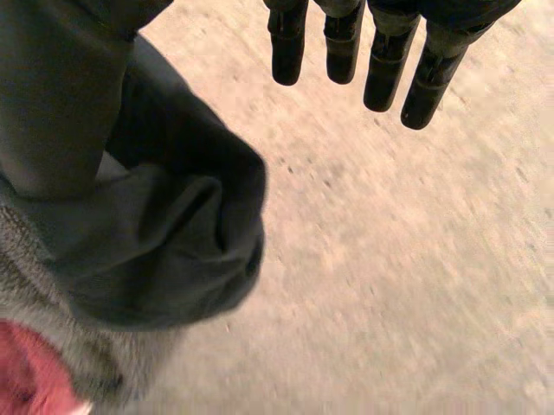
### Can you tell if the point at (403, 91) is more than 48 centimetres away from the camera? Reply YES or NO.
YES

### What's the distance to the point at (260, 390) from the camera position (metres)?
0.686 metres

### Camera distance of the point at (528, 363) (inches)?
26.5 inches

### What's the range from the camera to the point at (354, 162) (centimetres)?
63.0 centimetres

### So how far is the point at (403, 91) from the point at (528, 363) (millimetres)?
592 millimetres

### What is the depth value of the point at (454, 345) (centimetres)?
67.0 centimetres

